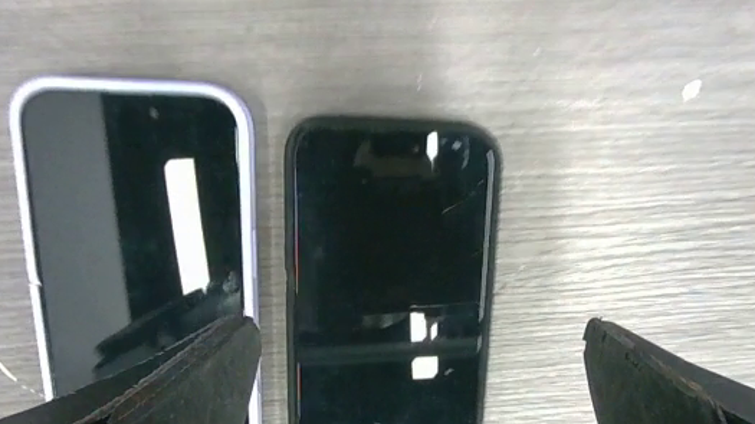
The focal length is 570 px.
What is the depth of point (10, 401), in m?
0.21
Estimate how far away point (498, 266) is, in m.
0.22
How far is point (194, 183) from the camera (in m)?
0.19
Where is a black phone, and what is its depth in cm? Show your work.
Position in the image: (391, 210)
Endpoints: (288, 309), (489, 309)
Span in pixels = 489 − 288 = 201 px
Physical span ≈ 7.3 cm
Depth = focal length × physical span ÷ span in pixels = 570 × 7.3 ÷ 201 = 20.7 cm
